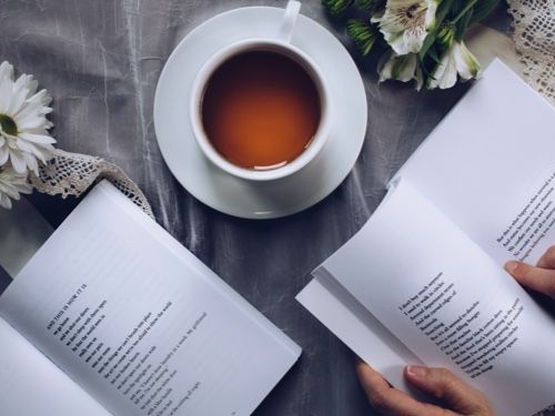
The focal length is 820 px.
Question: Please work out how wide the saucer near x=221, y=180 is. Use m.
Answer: 0.149 meters

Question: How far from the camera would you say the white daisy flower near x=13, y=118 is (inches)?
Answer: 21.9 inches

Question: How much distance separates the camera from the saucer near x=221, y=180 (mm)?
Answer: 581 millimeters

